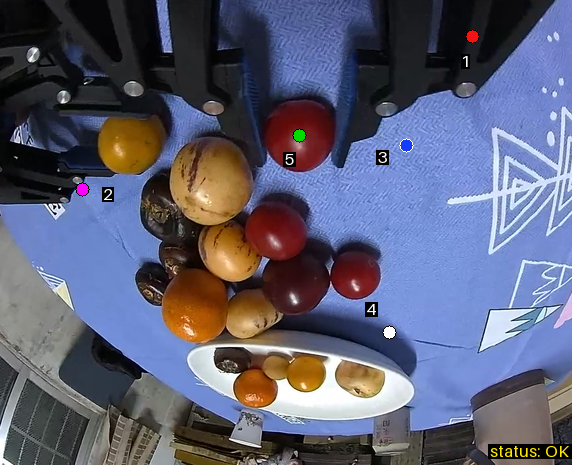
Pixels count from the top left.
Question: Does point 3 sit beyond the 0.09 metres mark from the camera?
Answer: Yes

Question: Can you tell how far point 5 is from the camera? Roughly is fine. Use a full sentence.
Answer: The camera sees point 5 at a depth of 0.10 metres.

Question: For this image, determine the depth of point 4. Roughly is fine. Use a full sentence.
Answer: Seen from the camera, point 4 lies at a depth of 0.22 metres.

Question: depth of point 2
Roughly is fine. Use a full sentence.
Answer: The picture puts point 2 at a depth of 0.17 metres.

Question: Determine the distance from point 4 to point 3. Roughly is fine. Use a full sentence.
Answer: Between point 4 and point 3, the distance is 0.17 metres.

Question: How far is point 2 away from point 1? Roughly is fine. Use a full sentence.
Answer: The distance separating point 2 and point 1 is roughly 0.25 metres.

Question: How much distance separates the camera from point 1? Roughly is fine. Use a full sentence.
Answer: Along the camera's viewing axis, point 1 is 0.04 metres out.

